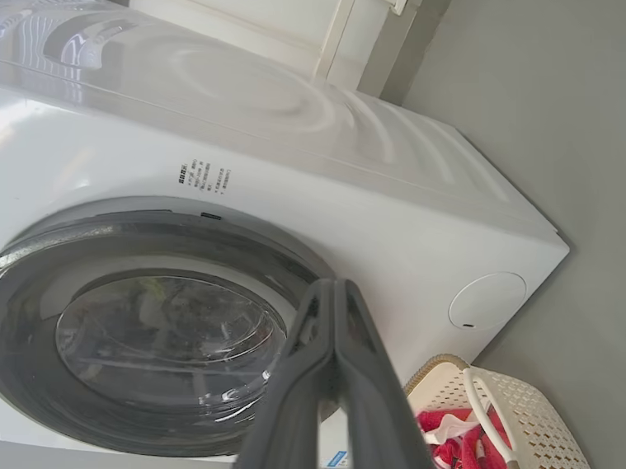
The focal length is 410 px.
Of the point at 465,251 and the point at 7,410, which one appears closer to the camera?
the point at 465,251

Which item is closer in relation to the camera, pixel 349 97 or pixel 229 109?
pixel 229 109

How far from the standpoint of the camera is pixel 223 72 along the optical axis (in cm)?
53.0

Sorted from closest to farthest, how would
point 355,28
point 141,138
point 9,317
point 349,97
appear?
point 141,138 < point 9,317 < point 349,97 < point 355,28

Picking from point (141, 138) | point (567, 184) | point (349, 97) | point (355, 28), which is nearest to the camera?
point (141, 138)

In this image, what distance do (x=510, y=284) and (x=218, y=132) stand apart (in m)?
0.385

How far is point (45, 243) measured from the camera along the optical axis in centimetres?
35.7

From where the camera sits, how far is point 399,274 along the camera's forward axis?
1.527 ft

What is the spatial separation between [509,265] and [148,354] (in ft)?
1.555

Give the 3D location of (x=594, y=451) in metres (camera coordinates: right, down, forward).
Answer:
(0.295, 0.228, 0.411)

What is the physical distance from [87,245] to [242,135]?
17.5cm

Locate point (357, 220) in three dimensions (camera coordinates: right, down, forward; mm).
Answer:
(47, -15, 414)

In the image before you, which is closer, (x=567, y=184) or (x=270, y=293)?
(x=270, y=293)

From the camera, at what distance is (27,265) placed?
369 millimetres

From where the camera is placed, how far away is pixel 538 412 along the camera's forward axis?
1.443 ft

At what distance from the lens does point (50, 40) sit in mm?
412

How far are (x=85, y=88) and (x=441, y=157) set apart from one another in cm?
45.3

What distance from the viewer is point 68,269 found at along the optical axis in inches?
15.53

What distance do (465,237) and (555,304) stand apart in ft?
0.552

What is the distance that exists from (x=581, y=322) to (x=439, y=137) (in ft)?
1.138

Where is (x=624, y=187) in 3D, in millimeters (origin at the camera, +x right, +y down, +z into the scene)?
(350, -53, 436)

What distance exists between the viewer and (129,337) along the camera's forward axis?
0.516 meters

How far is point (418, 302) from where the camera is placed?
49.6 cm
